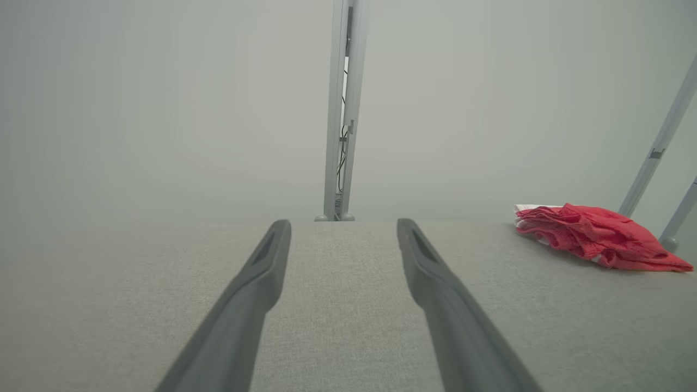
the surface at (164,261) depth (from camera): 32 centimetres
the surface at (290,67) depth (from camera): 58 centimetres
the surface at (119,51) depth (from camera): 51 centimetres
